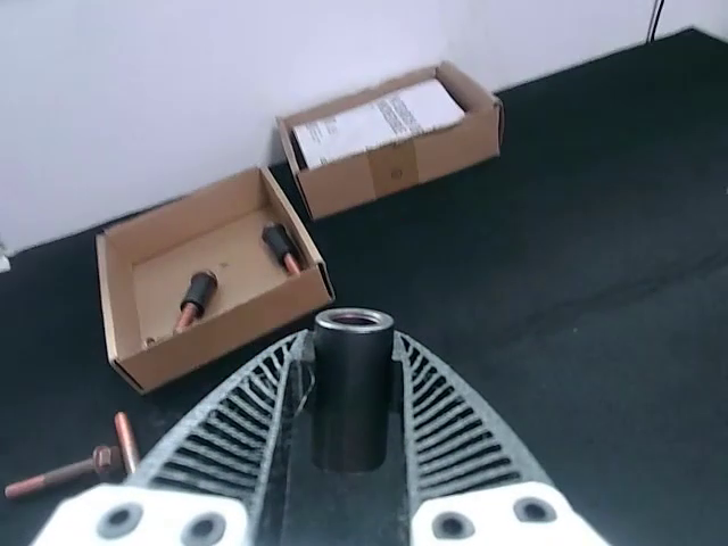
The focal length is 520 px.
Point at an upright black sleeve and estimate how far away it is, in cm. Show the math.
Position in the image: (354, 411)
Opposite edges: (316, 388), (392, 392)
Apparent span = sqrt((392 - 316)^2 + (392 - 388)^2) = 76 px
Real span ≈ 1.9 cm
Depth = focal length * real span / apparent span = 520 * 1.9 / 76 = 13.0 cm
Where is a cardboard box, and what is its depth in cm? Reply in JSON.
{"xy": [154, 286], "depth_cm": 43.9}
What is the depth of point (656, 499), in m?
0.248
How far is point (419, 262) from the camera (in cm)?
40.6
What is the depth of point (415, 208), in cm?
45.8
